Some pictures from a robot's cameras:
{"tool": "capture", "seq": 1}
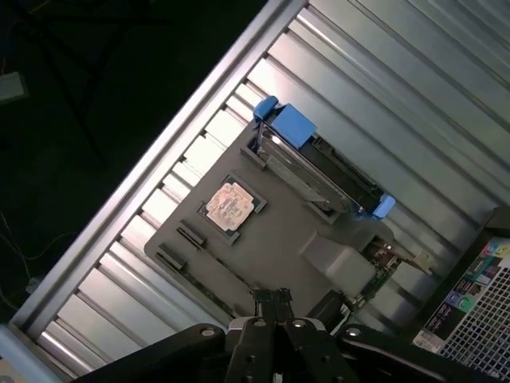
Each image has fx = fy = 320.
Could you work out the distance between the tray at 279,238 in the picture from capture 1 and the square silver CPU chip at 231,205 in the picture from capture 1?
approximately 2.7 inches
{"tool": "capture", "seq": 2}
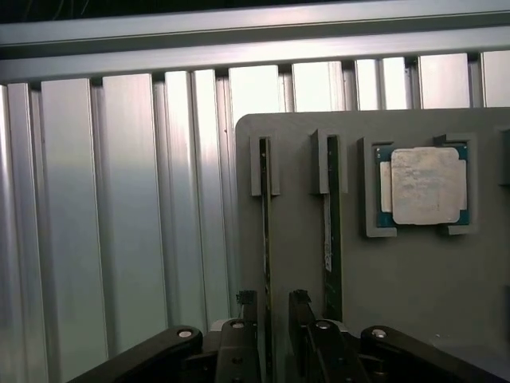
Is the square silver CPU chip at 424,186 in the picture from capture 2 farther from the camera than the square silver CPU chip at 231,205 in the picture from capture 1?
no
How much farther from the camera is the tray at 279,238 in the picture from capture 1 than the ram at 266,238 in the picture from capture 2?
7.2 inches
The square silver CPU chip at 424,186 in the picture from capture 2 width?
approximately 1.7 inches
